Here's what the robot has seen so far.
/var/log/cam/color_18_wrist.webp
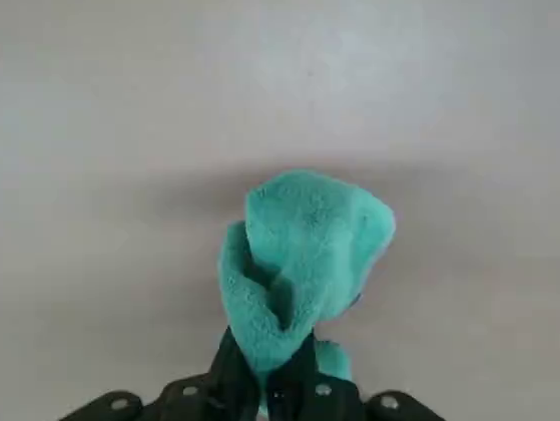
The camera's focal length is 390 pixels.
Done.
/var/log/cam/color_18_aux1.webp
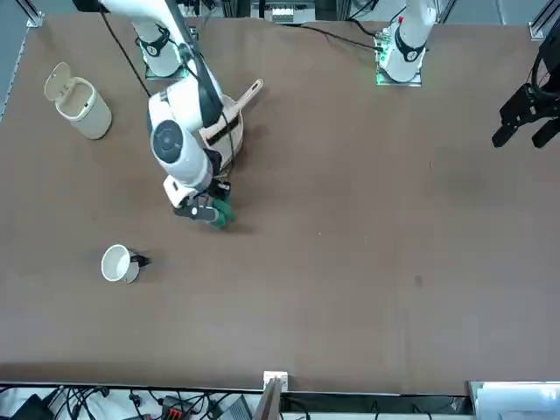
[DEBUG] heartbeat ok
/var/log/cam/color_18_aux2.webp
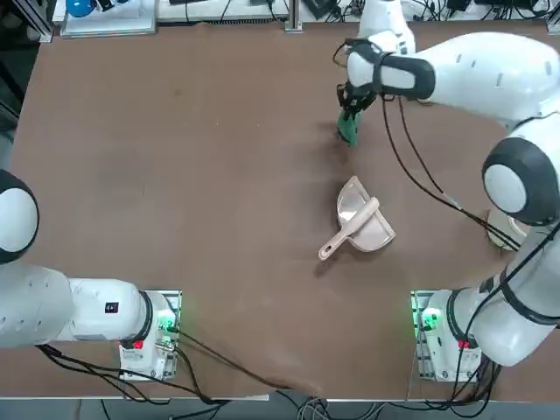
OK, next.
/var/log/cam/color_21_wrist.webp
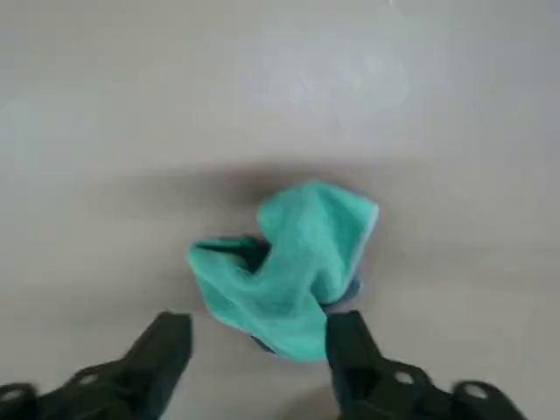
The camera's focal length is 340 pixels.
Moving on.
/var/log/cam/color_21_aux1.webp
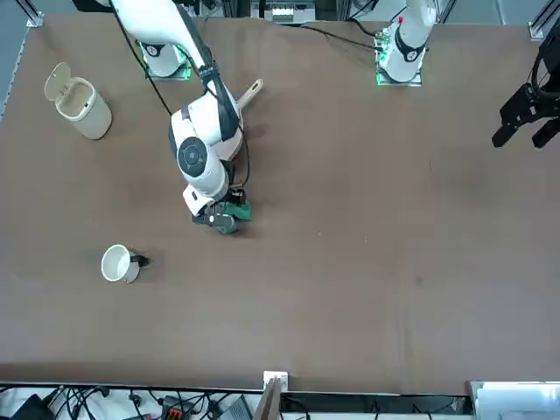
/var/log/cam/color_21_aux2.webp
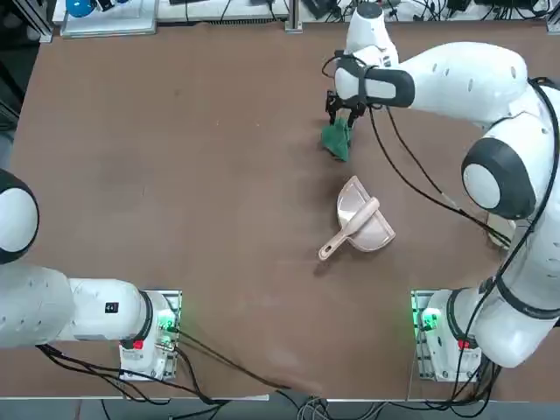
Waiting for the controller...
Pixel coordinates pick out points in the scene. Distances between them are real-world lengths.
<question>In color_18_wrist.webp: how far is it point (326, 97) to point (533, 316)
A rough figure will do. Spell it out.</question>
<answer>twenty-two centimetres</answer>
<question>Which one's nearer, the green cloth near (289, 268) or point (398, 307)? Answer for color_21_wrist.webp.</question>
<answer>the green cloth near (289, 268)</answer>
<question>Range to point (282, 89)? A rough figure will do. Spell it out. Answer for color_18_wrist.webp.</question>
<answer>twenty-five centimetres</answer>
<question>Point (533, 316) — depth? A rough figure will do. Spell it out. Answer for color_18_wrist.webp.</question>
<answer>twenty-seven centimetres</answer>
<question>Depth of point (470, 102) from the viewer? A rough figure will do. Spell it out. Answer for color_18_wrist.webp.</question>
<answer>twenty-four centimetres</answer>
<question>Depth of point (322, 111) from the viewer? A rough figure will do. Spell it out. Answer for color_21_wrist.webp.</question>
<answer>twenty-two centimetres</answer>
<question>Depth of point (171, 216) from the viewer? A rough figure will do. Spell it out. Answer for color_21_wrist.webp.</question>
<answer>twenty-five centimetres</answer>
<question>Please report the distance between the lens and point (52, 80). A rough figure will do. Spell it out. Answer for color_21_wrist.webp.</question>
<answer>twenty-three centimetres</answer>
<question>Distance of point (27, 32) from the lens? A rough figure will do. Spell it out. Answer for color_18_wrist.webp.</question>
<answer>twenty-six centimetres</answer>
